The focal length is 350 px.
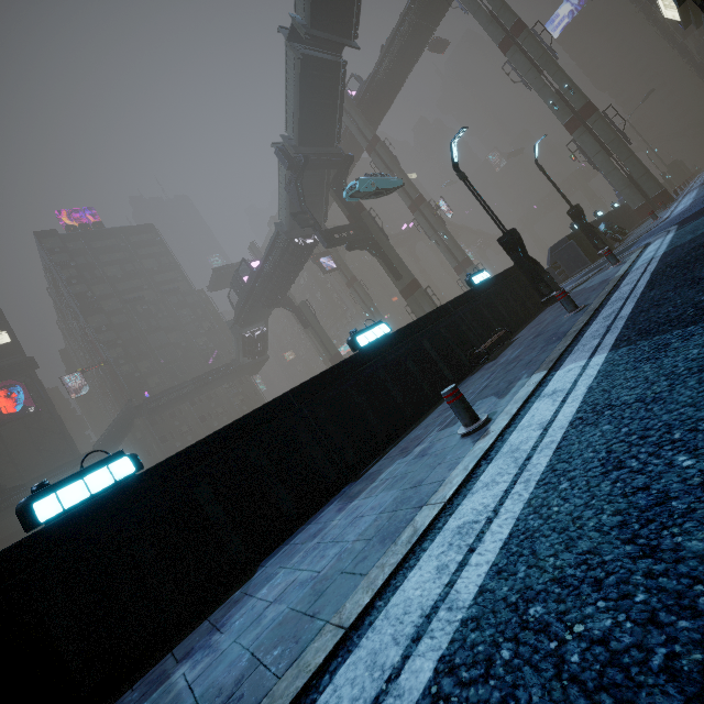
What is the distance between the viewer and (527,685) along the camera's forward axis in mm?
1263

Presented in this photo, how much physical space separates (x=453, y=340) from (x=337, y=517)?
6.18m

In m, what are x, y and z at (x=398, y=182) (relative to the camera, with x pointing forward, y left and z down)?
(22.70, -3.02, -10.96)

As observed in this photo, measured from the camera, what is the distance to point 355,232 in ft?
104

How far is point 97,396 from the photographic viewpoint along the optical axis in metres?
78.3

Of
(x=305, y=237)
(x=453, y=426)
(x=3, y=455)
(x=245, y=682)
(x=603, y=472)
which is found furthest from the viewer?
(x=3, y=455)

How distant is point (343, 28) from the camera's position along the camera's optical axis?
2542cm

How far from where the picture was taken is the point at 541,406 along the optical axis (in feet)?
12.4

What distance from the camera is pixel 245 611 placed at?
367 cm

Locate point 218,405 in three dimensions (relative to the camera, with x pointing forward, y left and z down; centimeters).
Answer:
(5822, 2210, 882)

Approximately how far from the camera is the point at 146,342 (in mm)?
56500

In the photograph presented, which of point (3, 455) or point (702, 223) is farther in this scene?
point (3, 455)

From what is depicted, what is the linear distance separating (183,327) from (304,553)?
205 ft

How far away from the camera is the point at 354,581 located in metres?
2.79

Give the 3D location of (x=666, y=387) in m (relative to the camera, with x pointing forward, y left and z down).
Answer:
(2.54, -2.27, 0.26)

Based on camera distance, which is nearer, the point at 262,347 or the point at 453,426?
the point at 453,426

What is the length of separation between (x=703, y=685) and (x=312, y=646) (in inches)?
80.7

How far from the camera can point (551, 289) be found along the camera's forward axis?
1217cm

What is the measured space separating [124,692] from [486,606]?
170 inches

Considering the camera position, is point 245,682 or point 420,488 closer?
point 245,682

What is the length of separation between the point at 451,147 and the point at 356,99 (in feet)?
124

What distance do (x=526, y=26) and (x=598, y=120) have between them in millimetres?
9745

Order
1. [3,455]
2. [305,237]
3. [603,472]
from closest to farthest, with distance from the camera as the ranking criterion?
[603,472] < [305,237] < [3,455]
